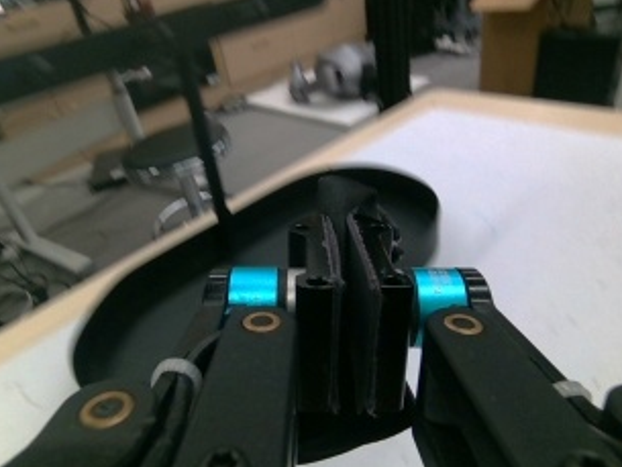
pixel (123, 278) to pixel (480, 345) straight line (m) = 0.29
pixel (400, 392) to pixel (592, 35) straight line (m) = 2.16
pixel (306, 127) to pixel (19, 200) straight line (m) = 1.49
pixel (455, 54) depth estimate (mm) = 3094
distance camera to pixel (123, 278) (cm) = 31
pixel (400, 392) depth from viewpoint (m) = 0.09
